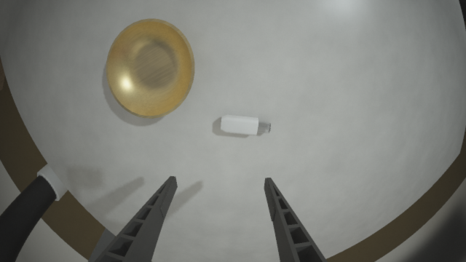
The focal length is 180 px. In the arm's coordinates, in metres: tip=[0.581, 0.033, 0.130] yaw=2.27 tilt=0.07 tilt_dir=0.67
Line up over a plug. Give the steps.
Plug: pixel (244, 125)
Going straight down, the gripper lands at: (223, 141)
Gap right in the image ≈ 0.023 m
Gap up in the image ≈ 0.028 m
Image right, in the arm's axes = (cos(yaw), sin(yaw)) = (cos(2.27), sin(2.27)) = (-0.644, 0.765)
Image up, in the arm's axes = (-sin(yaw), cos(yaw)) = (-0.765, -0.644)
Move = gap right × image right + gap up × image up = 0.023 × (-0.644, 0.765) + 0.028 × (-0.765, -0.644) = (-0.036, 0.000) m
Goal = tip + move = (0.581, 0.033) + (-0.036, 0.000) = (0.545, 0.033) m
Distance to move = √((-0.036)² + 0.000²) = 0.036 m
Lined up before the move (within 0.02 m)? 0.036 ≥ 0.02, so no
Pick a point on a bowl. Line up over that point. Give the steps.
Bowl: pixel (150, 68)
Going straight down, the gripper lands at: (223, 141)
Gap right in the image ≈ -0.082 m
Gap up in the image ≈ 0.091 m
Image right, in the arm's axes = (cos(yaw), sin(yaw)) = (cos(2.27), sin(2.27)) = (-0.644, 0.765)
Image up, in the arm's axes = (-sin(yaw), cos(yaw)) = (-0.765, -0.644)
Move = gap right × image right + gap up × image up = -0.082 × (-0.644, 0.765) + 0.091 × (-0.765, -0.644) = (-0.017, -0.121) m
Goal = tip + move = (0.581, 0.033) + (-0.017, -0.121) = (0.564, -0.088) m
Distance to move = √((-0.017)² + (-0.121)²) = 0.122 m
Lined up before the move (within 0.02 m)? 0.122 ≥ 0.02, so no
